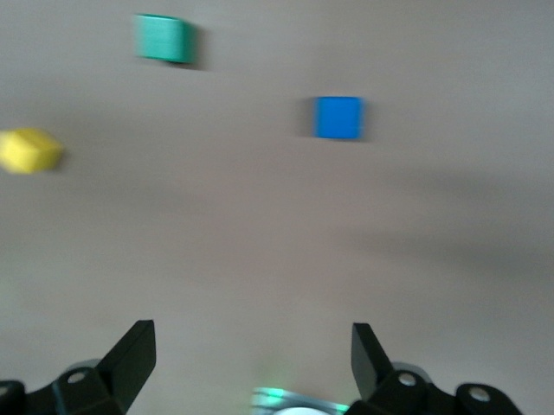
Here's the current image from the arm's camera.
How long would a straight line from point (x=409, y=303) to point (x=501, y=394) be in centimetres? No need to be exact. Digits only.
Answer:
48
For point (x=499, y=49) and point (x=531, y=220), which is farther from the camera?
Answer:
point (x=531, y=220)
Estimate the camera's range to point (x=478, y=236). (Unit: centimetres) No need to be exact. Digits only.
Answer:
48
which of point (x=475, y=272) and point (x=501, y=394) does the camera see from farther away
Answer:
point (x=475, y=272)
